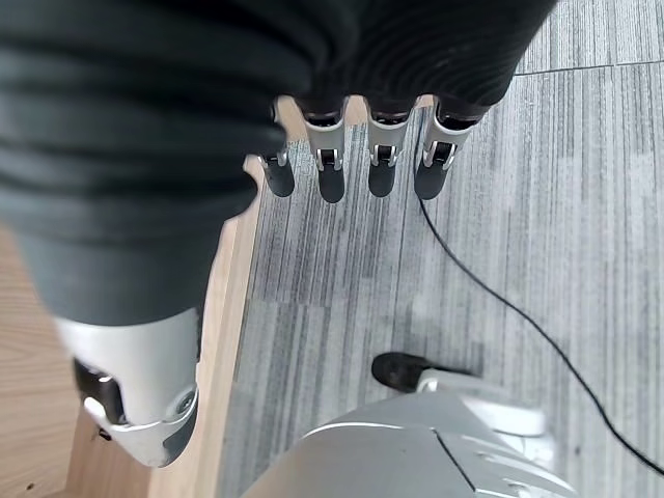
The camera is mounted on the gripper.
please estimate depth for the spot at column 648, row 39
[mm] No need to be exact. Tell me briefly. About 570 mm.
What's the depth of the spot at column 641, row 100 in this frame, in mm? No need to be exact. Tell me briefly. About 556 mm.
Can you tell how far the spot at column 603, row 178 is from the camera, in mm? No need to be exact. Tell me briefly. Around 555 mm.
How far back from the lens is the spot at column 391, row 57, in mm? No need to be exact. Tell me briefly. Close to 67 mm.
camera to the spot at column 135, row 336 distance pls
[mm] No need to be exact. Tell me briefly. It's 65 mm away.
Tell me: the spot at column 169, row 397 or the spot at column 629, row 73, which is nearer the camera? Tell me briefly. The spot at column 169, row 397 is closer to the camera.
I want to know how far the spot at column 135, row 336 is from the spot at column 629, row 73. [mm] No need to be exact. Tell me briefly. Close to 852 mm.
